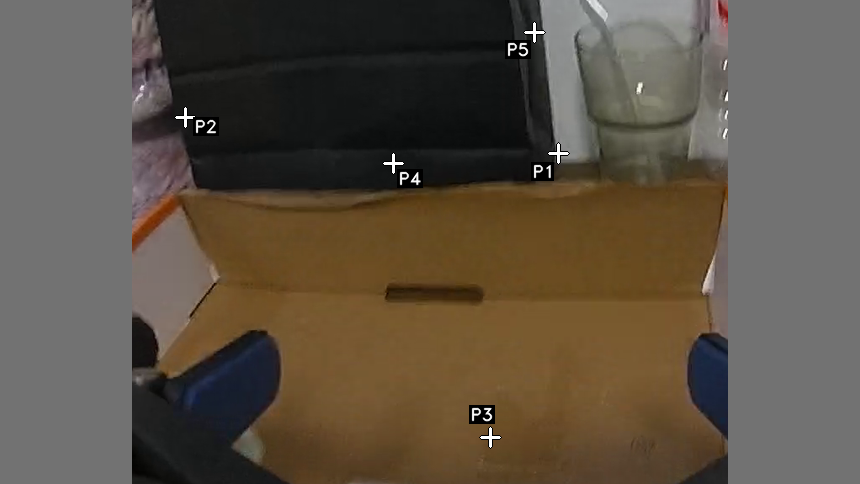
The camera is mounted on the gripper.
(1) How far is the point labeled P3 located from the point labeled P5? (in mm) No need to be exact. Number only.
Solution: 243
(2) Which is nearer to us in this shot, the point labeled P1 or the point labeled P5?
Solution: point labeled P5
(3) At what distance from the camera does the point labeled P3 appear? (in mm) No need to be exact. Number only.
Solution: 277
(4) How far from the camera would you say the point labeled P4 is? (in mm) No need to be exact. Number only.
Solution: 401
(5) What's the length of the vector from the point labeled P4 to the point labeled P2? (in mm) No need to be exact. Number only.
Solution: 163
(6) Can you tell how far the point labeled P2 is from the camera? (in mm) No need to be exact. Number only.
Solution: 428
